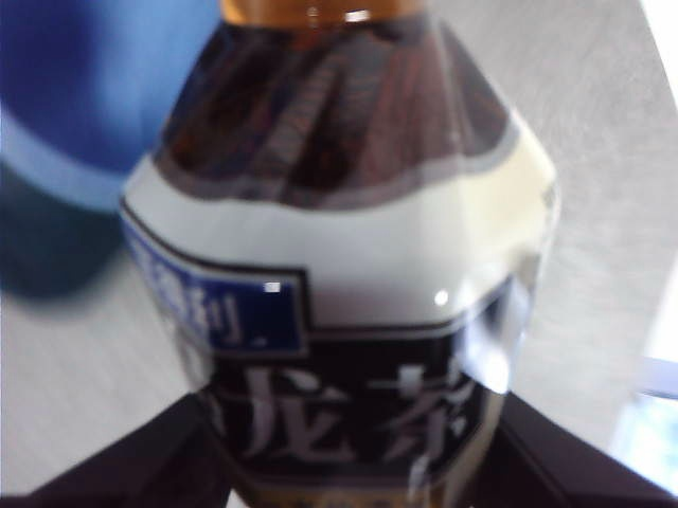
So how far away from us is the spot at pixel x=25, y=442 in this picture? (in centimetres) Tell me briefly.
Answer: The spot at pixel x=25, y=442 is at a depth of 21.6 cm.
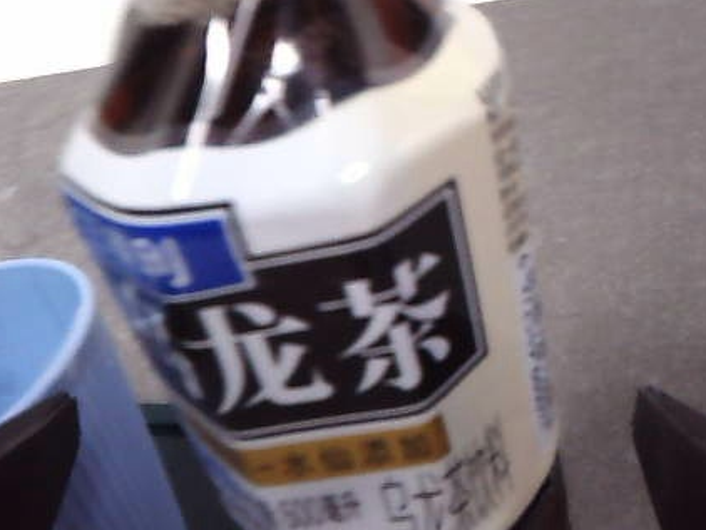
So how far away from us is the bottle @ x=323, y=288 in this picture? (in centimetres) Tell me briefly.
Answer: The bottle @ x=323, y=288 is at a depth of 8.6 cm.
